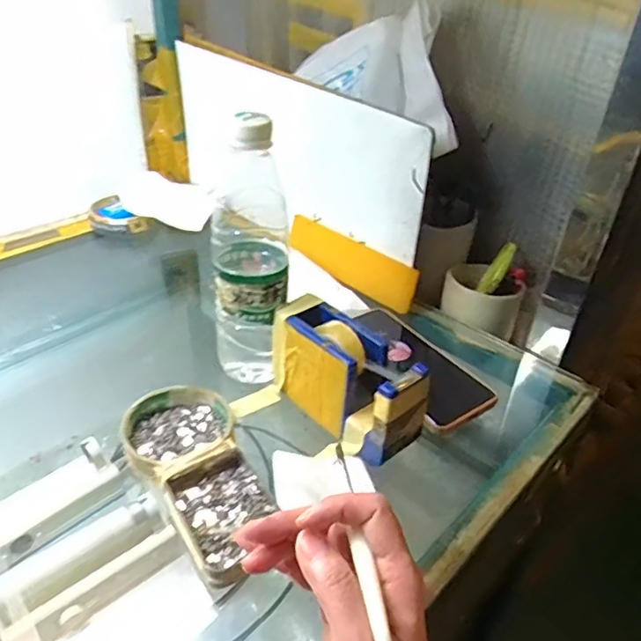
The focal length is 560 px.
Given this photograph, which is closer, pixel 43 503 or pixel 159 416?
pixel 159 416

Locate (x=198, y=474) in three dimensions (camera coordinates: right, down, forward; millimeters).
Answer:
(-91, 114, 419)

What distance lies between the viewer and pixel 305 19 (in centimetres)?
81.5

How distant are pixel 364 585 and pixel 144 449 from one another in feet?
0.733

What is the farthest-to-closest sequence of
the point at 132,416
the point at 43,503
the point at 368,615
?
the point at 43,503 → the point at 132,416 → the point at 368,615

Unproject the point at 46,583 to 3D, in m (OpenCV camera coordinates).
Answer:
(-0.231, 0.221, 0.475)

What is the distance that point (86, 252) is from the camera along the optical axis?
775mm

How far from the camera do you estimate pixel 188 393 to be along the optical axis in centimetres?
47.1

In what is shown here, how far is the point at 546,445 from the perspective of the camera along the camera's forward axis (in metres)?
0.470

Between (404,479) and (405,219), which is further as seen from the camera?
(404,479)

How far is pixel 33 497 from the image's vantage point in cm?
56.8

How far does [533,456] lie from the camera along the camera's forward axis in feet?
1.516

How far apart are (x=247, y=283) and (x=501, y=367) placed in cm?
28.8

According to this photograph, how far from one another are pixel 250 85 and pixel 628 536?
2.018 ft

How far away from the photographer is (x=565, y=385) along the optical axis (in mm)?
544

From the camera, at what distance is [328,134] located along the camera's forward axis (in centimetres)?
62.7

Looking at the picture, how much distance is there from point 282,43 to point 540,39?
0.454 m

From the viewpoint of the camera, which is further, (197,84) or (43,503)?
(197,84)

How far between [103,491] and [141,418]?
0.576 ft

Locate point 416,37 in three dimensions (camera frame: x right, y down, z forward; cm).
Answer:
(10.2, -30.0, 59.8)

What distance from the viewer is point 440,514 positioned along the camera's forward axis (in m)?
0.650

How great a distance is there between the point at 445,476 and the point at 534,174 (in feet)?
1.157

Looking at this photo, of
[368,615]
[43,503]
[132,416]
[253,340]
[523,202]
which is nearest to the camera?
[368,615]
